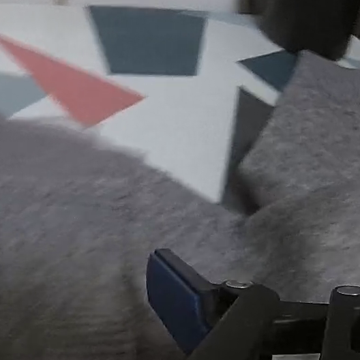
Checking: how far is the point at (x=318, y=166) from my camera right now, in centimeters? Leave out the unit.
26.3

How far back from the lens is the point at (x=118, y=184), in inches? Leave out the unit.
9.1

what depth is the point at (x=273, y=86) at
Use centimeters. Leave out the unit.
36.2

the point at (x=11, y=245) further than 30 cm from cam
No.

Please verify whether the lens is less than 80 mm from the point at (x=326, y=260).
No.

